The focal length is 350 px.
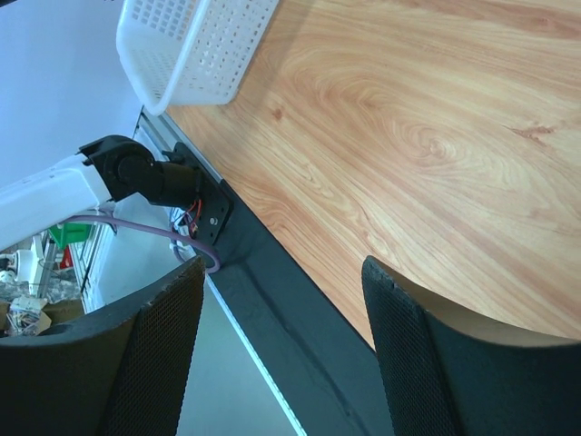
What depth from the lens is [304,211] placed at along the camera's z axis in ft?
1.219

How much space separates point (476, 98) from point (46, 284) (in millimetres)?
1499

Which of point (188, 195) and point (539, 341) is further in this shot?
point (188, 195)

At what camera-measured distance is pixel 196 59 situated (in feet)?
1.322

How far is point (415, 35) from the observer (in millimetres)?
291

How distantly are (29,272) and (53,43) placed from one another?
99.4cm

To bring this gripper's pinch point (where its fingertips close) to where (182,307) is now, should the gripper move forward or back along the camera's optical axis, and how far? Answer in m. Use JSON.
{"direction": "back", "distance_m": 0.033}

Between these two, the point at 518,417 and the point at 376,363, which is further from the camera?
the point at 376,363

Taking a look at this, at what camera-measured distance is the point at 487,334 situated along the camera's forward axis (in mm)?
68

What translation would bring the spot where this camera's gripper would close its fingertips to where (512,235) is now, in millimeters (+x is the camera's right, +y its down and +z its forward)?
(150, -8, 81)

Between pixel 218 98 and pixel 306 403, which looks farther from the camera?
pixel 218 98

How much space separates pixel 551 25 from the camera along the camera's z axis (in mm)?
222

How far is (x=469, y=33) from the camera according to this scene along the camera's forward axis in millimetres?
259

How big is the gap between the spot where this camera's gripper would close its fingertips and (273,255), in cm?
24.9

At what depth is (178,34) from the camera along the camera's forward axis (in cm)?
57.5

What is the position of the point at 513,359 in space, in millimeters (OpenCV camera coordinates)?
(33, 21, 51)

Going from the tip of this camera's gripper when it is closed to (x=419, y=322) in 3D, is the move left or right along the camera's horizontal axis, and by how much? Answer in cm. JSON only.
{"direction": "right", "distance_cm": 3.4}

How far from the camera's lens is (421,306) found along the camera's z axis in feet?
0.296

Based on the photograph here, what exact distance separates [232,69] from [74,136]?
1.385 feet

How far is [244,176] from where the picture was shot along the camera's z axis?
17.87 inches

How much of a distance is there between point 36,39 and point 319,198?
55.9 cm

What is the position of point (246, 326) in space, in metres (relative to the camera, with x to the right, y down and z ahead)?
(-0.048, 0.131, 0.418)

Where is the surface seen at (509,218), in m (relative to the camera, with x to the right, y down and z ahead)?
(0.149, 0.001, 0.232)

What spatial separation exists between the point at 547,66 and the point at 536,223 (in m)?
0.101

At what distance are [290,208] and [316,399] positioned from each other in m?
0.193

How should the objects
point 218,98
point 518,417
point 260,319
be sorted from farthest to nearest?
point 218,98 → point 260,319 → point 518,417

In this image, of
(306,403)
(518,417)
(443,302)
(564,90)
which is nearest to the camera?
(518,417)
